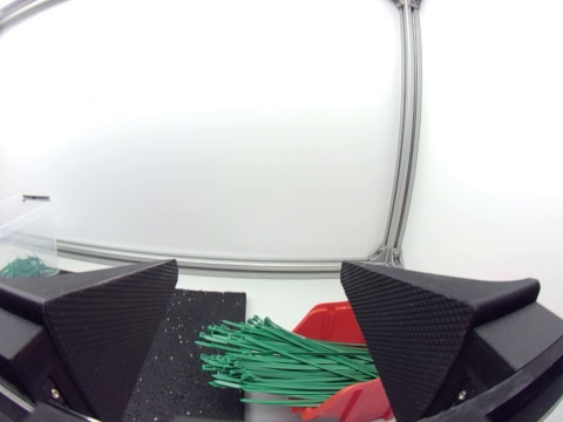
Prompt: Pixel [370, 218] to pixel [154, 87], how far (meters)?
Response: 0.616 m

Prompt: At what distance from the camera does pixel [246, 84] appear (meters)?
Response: 0.536 m

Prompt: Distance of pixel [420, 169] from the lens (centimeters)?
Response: 57.2 cm

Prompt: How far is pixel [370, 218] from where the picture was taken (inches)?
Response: 26.0 in

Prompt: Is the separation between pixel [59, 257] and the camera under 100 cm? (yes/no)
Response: Yes

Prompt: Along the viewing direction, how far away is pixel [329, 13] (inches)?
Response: 19.6 in

